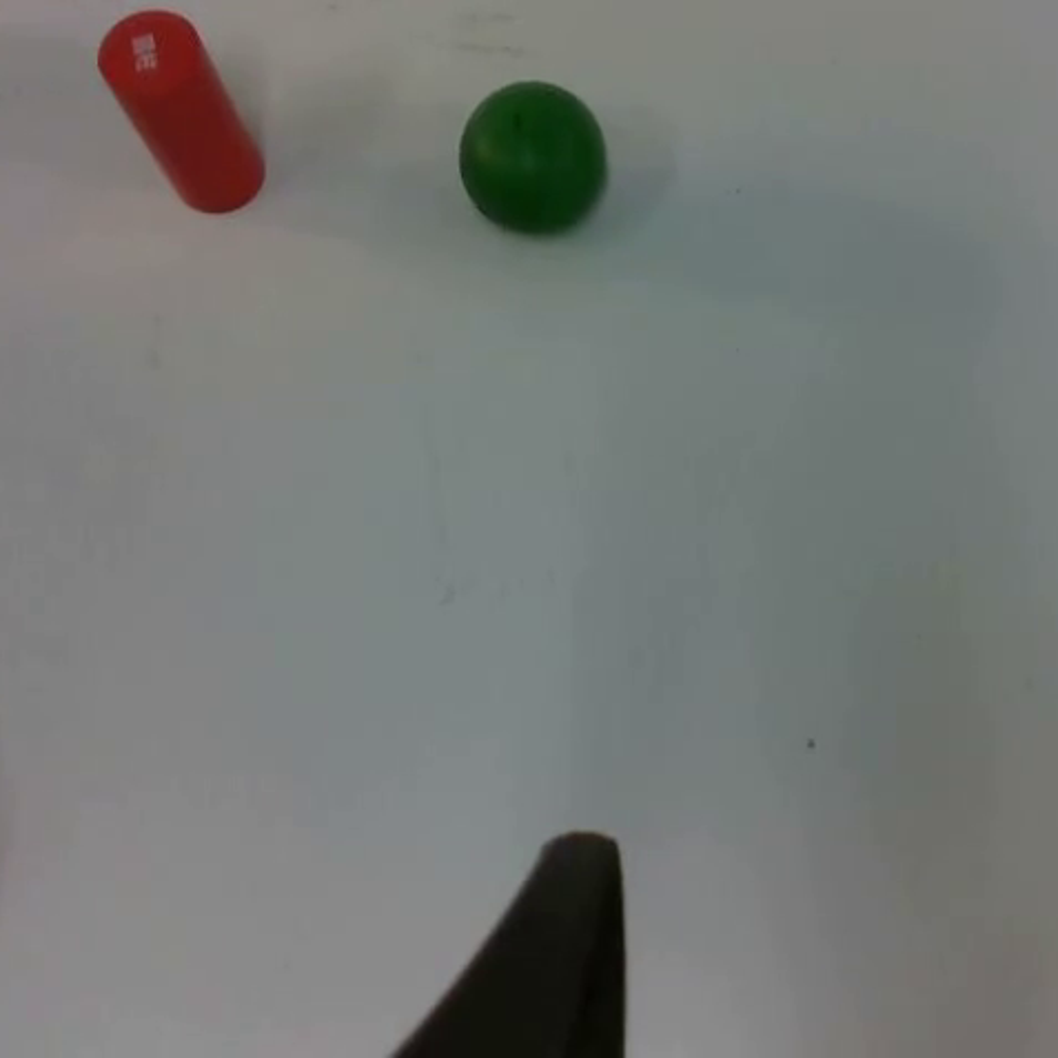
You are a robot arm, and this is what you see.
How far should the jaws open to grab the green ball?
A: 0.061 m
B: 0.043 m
B
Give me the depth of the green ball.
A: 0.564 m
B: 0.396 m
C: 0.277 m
B
